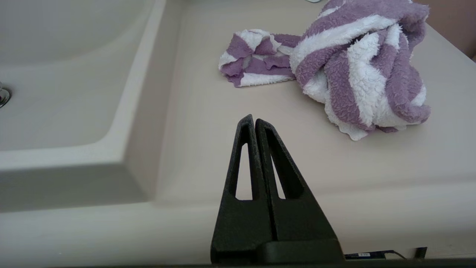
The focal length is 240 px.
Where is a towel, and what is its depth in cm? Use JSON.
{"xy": [349, 63], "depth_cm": 19.9}
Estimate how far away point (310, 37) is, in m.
0.234
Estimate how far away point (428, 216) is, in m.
0.180
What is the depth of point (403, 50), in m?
0.196
